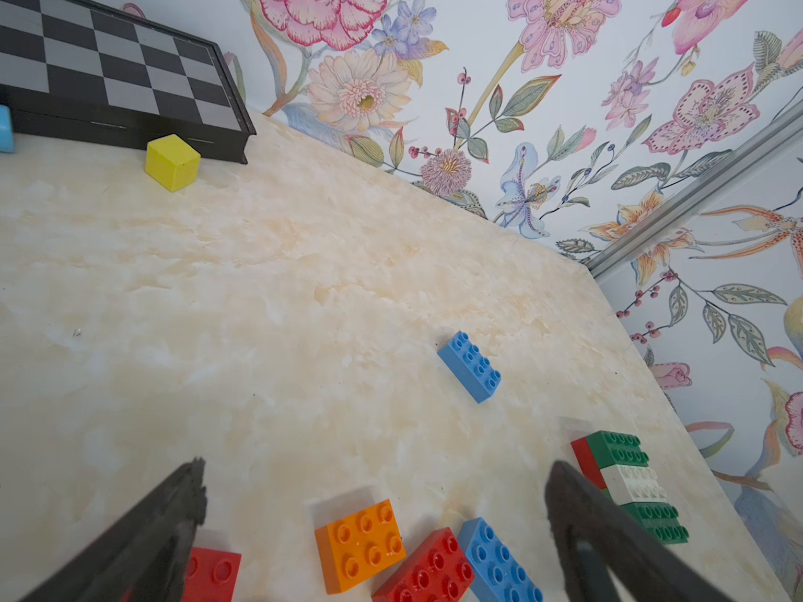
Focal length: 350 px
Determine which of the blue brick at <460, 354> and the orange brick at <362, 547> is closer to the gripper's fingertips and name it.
the orange brick
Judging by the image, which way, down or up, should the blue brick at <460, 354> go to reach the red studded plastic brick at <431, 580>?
down
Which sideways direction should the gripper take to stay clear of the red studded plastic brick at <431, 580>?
left
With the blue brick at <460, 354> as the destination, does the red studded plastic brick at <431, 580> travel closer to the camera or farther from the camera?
farther
